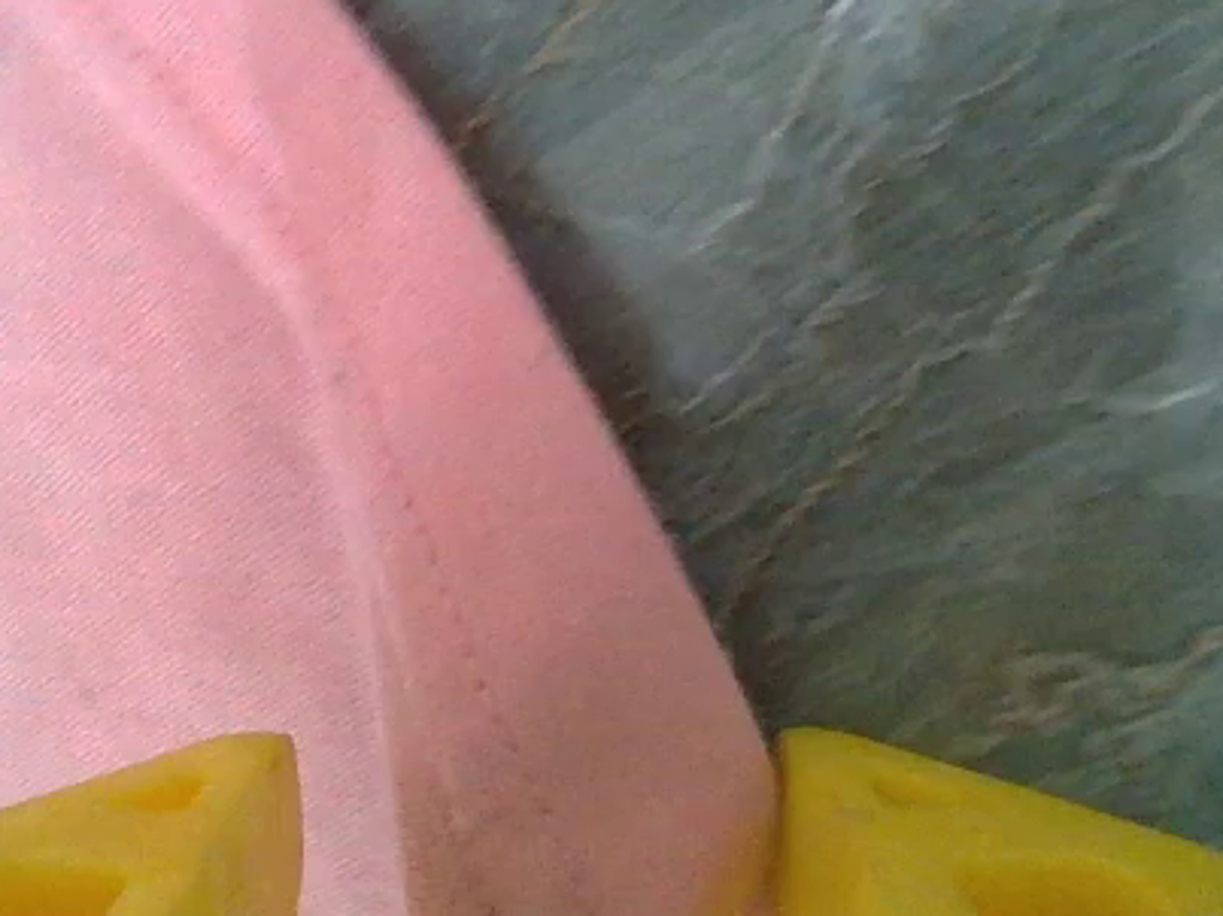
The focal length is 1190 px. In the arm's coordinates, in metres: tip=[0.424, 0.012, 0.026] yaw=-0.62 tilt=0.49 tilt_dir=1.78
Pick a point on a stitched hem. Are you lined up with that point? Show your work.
Stitched hem: pixel (547, 714)
Spot straight below the gripper: (533, 784)
Error right in the image ≈ 0.001 m
Error up in the image ≈ 0.007 m
Image right, in the arm's axes = (cos(yaw), sin(yaw)) = (cos(-0.62), sin(-0.62)) = (0.814, -0.581)
Image up, in the arm's axes = (-sin(yaw), cos(yaw)) = (0.581, 0.814)
Move = error right · image right + error up · image up = 0.001 · (0.814, -0.581) + 0.007 · (0.581, 0.814) = (0.005, 0.005) m
Goal = tip + move = (0.424, 0.012) + (0.005, 0.005) = (0.429, 0.017) m
Distance to move = √(0.005² + 0.005²) = 0.007 m
Lined up (within 0.02 m)? 0.007 < 0.02, so yes
